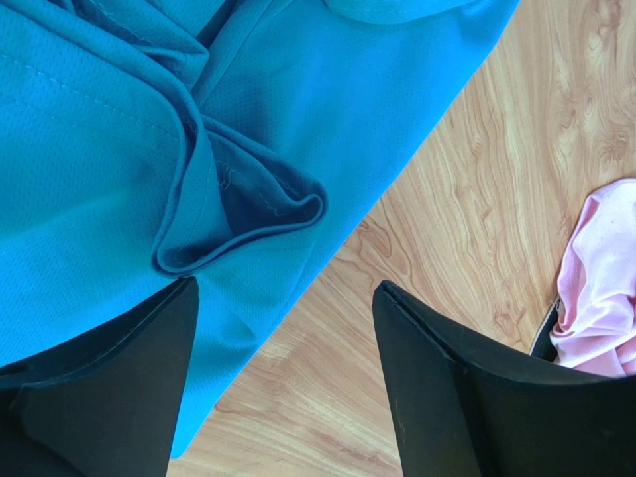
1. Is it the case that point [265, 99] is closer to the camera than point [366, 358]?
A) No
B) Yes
B
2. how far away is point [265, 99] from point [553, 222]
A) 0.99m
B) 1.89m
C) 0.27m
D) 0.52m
C
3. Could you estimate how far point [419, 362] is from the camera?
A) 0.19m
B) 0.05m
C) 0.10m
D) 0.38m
C
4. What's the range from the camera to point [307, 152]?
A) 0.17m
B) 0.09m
A
